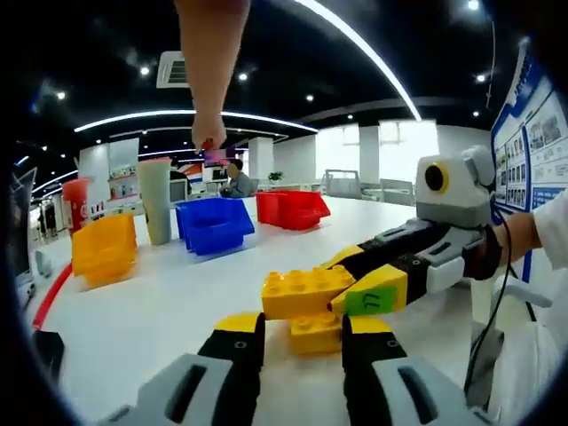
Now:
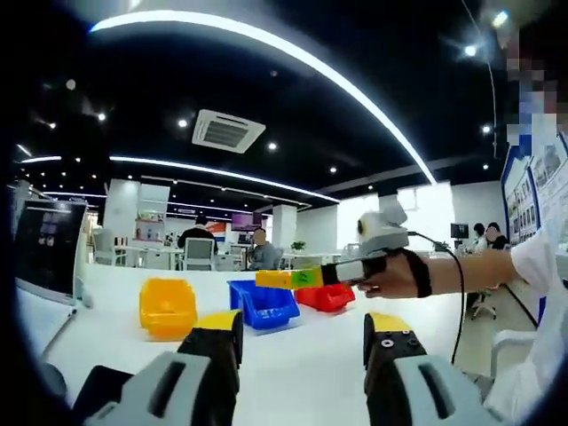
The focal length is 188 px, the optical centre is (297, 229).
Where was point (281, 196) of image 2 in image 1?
[256, 128]
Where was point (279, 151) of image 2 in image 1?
[250, 82]
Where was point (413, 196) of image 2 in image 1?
[395, 129]
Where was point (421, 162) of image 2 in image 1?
[406, 98]
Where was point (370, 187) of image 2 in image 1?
[350, 117]
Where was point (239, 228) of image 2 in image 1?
[212, 164]
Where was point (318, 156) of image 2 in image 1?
[293, 86]
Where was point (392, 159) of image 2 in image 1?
[374, 90]
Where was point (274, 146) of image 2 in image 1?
[245, 78]
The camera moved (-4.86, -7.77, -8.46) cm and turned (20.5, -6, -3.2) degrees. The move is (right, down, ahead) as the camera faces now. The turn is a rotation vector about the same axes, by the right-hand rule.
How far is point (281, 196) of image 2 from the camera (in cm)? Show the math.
Same point in image 1: (256, 128)
Lens distortion: too large to triangulate
Depth by eye: about 575.9 cm
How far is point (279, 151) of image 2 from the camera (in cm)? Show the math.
Same point in image 1: (250, 82)
Lens distortion: too large to triangulate
Depth by eye: about 348.5 cm
